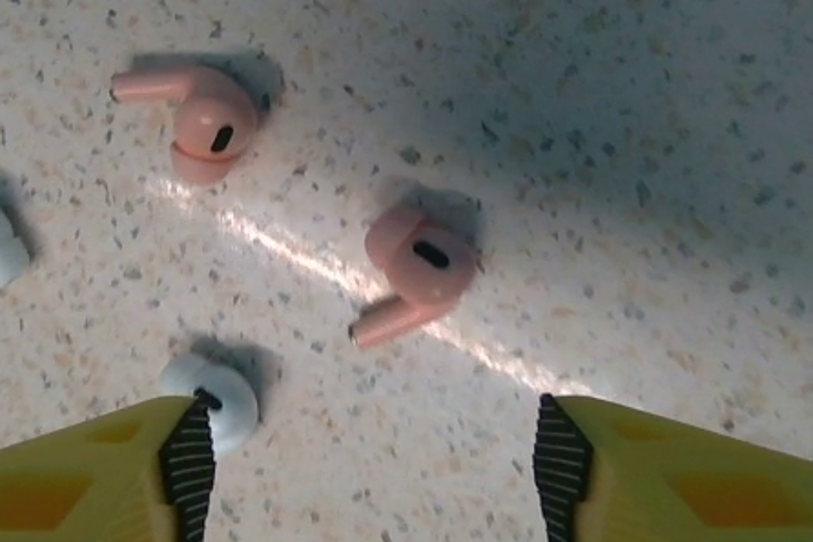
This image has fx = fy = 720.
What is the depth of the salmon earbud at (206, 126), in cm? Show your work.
True span ≈ 2.3 cm
Edges: (160, 71), (235, 161)
Span in the image = √((235 - 160)² + (161 - 71)²) = 117 px
Depth = focal length × true span / span in the image = 720 × 2.3 / 117 = 14.2 cm
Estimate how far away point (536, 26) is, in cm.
12.5
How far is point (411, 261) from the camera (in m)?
0.126
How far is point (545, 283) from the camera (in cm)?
13.4
